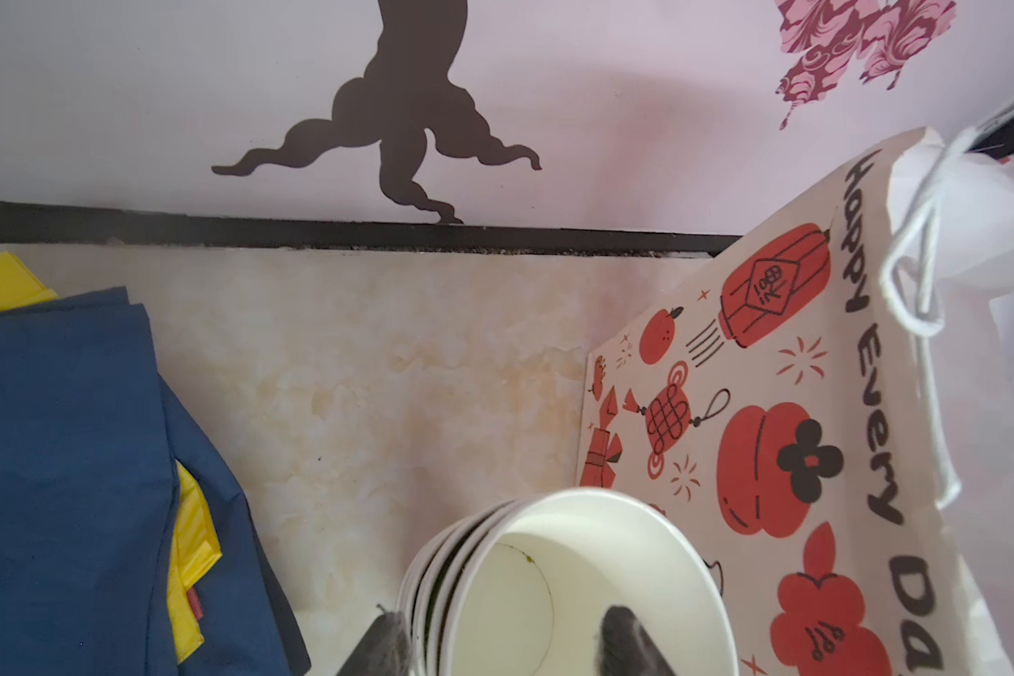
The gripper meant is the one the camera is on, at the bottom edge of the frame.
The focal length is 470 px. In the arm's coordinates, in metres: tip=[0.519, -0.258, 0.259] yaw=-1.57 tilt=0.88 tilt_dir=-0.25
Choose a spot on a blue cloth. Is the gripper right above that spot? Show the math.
Blue cloth: at (8, 517)
Where the gripper would land: (389, 596)
Gap right in the image ~ -0.190 m
Gap up in the image ~ 0.038 m
Image right, in the arm's axes = (cos(yaw), sin(yaw)) = (cos(-1.57), sin(-1.57)) = (0.001, -1.000)
Image up, in the arm's axes = (-sin(yaw), cos(yaw)) = (1.000, 0.001)
Move = gap right * image right + gap up * image up = -0.190 * (0.001, -1.000) + 0.038 * (1.000, 0.001) = (0.038, 0.190) m
New position = tip + move = (0.519, -0.258) + (0.038, 0.190) = (0.557, -0.068) m
Distance to move = sqrt(0.038**2 + 0.190**2) = 0.194 m
Lined up (within 0.02 m)? 0.194 >= 0.02, so no
